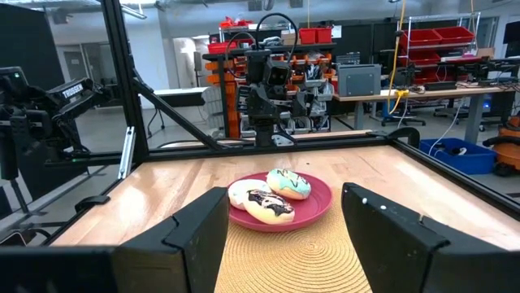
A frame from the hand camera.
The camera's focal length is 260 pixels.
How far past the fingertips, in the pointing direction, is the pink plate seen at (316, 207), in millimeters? 280 mm
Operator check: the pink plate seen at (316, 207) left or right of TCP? right
